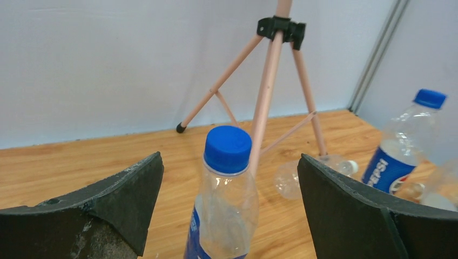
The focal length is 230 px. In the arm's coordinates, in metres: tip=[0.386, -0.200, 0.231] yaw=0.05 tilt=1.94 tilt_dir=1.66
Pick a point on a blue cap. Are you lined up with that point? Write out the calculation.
Blue cap: at (228, 143)
Where the gripper would land if lowered straight down: (230, 158)
Gap right in the image ~ -0.003 m
Gap up in the image ~ 0.005 m
Image right, in the arm's axes = (cos(yaw), sin(yaw)) = (cos(0.05), sin(0.05)) = (0.999, 0.050)
Image up, in the arm's axes = (-sin(yaw), cos(yaw)) = (-0.050, 0.999)
Move = gap right * image right + gap up * image up = -0.003 * (0.999, 0.050) + 0.005 * (-0.050, 0.999) = (-0.003, 0.005) m
Target = tip + move = (0.386, -0.200) + (-0.003, 0.005) = (0.383, -0.195) m
Distance to move = sqrt((-0.003)**2 + 0.005**2) = 0.006 m
Lined up (within 0.02 m)? 0.006 < 0.02, so yes
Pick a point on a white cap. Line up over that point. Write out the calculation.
White cap: at (352, 162)
Where the gripper would land if lowered straight down: (230, 158)
Gap right in the image ~ 0.276 m
Gap up in the image ~ 0.269 m
Image right, in the arm's axes = (cos(yaw), sin(yaw)) = (cos(0.05), sin(0.05)) = (0.999, 0.050)
Image up, in the arm's axes = (-sin(yaw), cos(yaw)) = (-0.050, 0.999)
Move = gap right * image right + gap up * image up = 0.276 * (0.999, 0.050) + 0.269 * (-0.050, 0.999) = (0.262, 0.283) m
Target = tip + move = (0.386, -0.200) + (0.262, 0.283) = (0.648, 0.083) m
Distance to move = sqrt(0.262**2 + 0.283**2) = 0.386 m
Lined up to begin with (within 0.02 m)? 0.386 >= 0.02, so no
